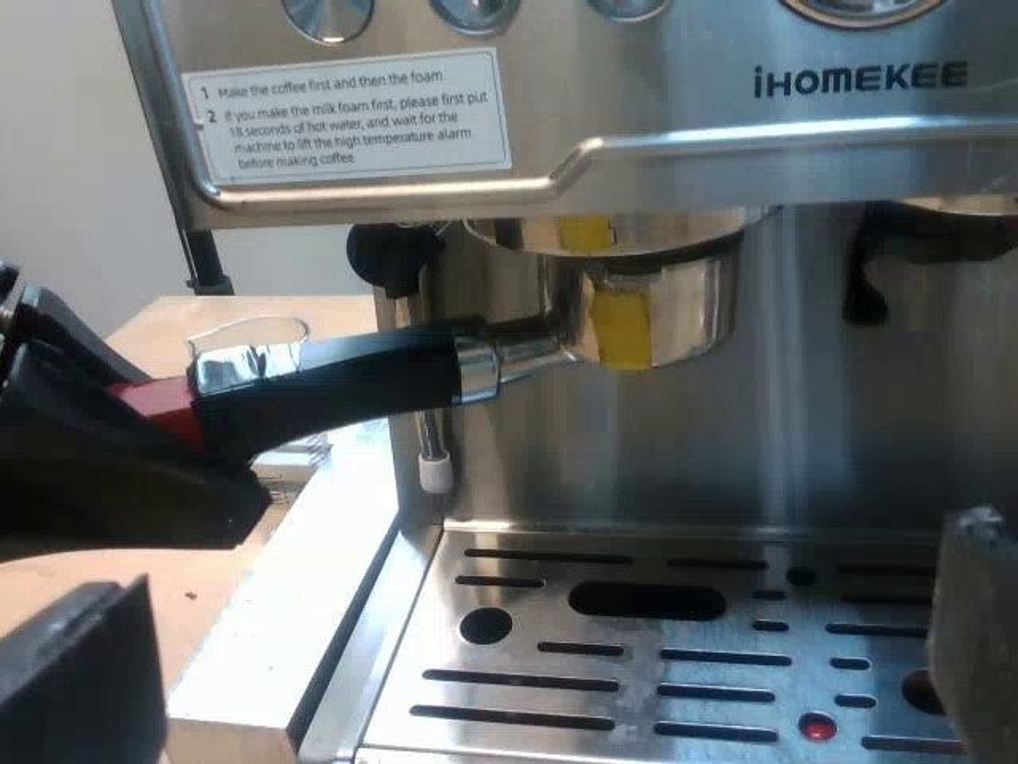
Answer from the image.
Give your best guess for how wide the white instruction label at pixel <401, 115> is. 25 mm
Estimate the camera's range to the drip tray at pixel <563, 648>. 336 mm
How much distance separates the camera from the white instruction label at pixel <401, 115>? 208 mm
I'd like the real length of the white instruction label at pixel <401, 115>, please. 69 mm
